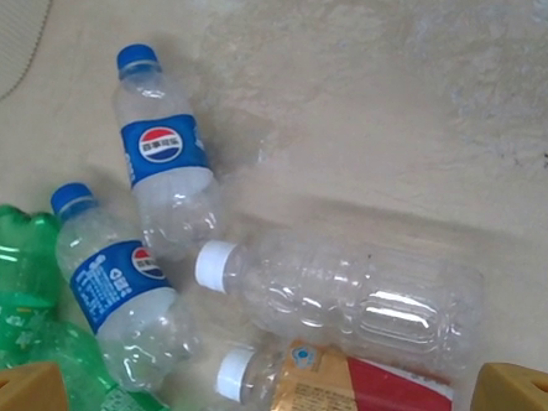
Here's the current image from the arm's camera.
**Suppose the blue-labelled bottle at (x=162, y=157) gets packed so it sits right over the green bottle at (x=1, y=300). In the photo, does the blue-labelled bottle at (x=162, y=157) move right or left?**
left

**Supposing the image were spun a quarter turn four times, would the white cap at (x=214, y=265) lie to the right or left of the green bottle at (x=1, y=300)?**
right

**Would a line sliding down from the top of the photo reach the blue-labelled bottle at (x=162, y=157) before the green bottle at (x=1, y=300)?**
yes

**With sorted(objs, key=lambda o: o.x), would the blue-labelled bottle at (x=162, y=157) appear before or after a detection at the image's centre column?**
before

